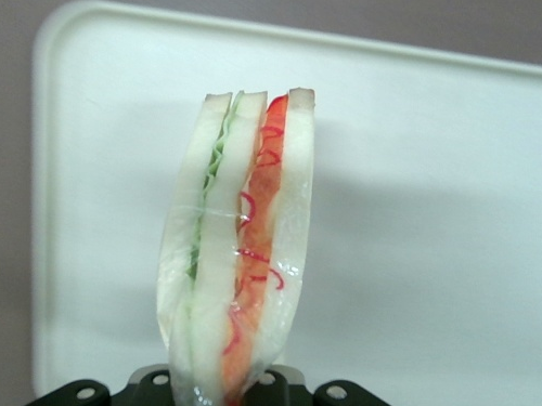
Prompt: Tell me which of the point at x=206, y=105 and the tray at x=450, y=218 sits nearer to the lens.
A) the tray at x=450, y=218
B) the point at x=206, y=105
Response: B

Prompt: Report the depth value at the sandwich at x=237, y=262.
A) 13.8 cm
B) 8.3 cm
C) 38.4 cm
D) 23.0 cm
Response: A

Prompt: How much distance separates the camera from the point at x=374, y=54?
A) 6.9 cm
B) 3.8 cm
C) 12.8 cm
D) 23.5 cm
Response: D

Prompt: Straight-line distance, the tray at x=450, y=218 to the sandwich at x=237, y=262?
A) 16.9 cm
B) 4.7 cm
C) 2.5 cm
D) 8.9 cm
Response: A

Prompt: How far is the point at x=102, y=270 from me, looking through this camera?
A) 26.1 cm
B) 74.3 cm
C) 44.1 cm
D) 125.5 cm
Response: A

